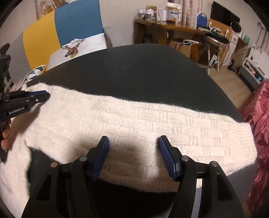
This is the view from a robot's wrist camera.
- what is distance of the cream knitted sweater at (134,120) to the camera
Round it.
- 0.14 m
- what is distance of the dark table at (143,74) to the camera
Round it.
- 0.21 m
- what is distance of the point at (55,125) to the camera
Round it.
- 0.14 m
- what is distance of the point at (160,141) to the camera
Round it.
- 0.11 m
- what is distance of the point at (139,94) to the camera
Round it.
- 0.17 m
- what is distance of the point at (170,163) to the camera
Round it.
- 0.08 m
